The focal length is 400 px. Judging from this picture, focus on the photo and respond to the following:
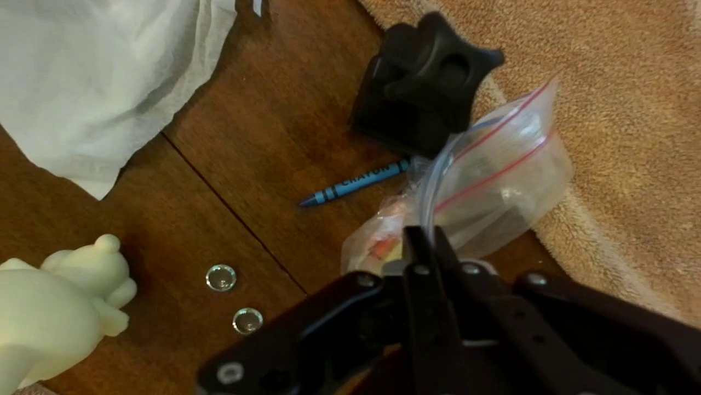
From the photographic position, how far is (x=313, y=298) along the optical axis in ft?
0.370

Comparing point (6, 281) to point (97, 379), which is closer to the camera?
point (6, 281)

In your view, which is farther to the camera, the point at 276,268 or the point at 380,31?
the point at 276,268

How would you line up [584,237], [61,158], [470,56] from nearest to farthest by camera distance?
[470,56]
[61,158]
[584,237]

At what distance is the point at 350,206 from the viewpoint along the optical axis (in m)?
0.262

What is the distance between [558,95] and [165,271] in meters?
0.276

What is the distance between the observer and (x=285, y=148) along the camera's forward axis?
25.3 cm

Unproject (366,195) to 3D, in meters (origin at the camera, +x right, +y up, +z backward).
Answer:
(0.008, 0.003, -0.262)

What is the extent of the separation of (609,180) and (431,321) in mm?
232

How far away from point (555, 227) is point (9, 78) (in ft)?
1.122

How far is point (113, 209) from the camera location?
25.2 cm

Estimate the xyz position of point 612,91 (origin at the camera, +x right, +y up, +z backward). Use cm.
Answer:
(16.5, 6.9, -25.6)

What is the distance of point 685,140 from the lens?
0.265 m

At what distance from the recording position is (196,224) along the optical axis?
25.7cm

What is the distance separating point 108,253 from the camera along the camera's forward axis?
0.766 feet

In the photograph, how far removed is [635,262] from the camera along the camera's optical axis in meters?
0.276

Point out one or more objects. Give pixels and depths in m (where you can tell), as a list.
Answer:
- clear zip bag (500, 186)
- clear bead (220, 277)
- blue crayon (356, 184): 0.256 m

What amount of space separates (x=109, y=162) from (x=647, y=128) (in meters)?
0.336
